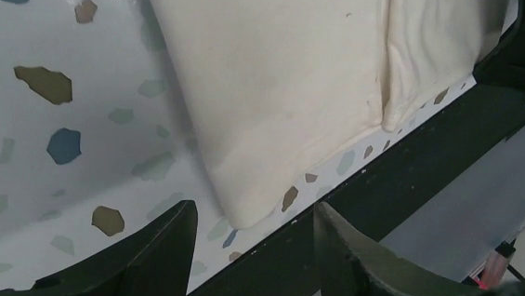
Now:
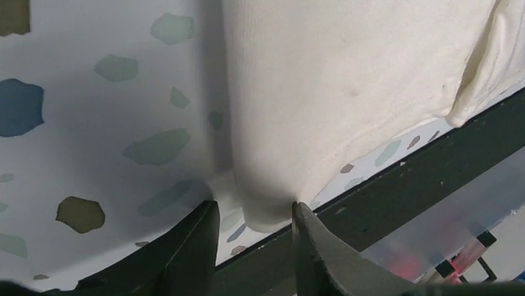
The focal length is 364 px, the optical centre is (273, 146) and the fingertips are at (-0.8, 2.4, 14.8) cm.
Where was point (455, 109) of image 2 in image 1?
[385, 118]
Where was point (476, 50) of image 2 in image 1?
[384, 72]
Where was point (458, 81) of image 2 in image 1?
[379, 96]
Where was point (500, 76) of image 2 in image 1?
[415, 88]
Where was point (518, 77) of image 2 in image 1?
[438, 87]
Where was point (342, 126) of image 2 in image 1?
[288, 139]
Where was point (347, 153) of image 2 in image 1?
[301, 161]
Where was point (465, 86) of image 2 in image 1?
[387, 99]
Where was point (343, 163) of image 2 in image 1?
[300, 170]
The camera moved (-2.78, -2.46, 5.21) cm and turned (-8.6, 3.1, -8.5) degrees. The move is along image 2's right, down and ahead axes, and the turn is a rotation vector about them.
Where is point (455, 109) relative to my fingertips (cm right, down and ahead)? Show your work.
Same point in image 1: (385, 118)
Lens distortion: small
Corrected for the turn = (385, 118) rotated by (8.6, -3.1, 8.5) degrees = (373, 79)
Parallax in x = 373 − 455 = -82 px
Pixels from centre = 373 − 273 = 100 px
Depth = (focal length × move right − pixels from centre × move ahead) ÷ parallax = (364 × (-2.78) − 100 × 5.21) ÷ (-82) = (-1011.92 − 521) ÷ (-82) = -1532.92 ÷ (-82) = 18.7 cm
Right of the camera ≈ 9.5 cm
Down from the camera ≈ -1.9 cm
Offset = (right, down, depth) − fingertips = (9.5, -1.9, 18.7) − (-0.8, 2.4, 14.8) = (10.3, -4.3, 3.9) cm
Is that point where the fingertips would close? no
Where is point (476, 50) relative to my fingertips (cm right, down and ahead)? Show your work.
Same point in image 1: (384, 72)
Lens distortion: small
Corrected for the turn = (384, 72) rotated by (8.6, -3.1, 8.5) degrees = (381, 31)
Parallax in x = 381 − 476 = -95 px
Pixels from centre = 381 − 273 = 108 px
Depth = (focal length × move right − pixels from centre × move ahead) ÷ parallax = (364 × (-2.78) − 108 × 5.21) ÷ (-95) = (-1011.92 − 562.68) ÷ (-95) = -1574.6 ÷ (-95) = 16.6 cm
Right of the camera = (x − centre x) × depth ÷ focal length = (476 − 273) × 16.6 ÷ 364 = 9.3 cm
Down from the camera = (y − centre y) × depth ÷ focal length = (50 − 146) × 16.6 ÷ 364 = -4.4 cm
Offset = (right, down, depth) − fingertips = (9.3, -4.4, 16.6) − (-0.8, 2.4, 14.8) = (10.1, -6.8, 1.8) cm
Is that point where the fingertips would close? no
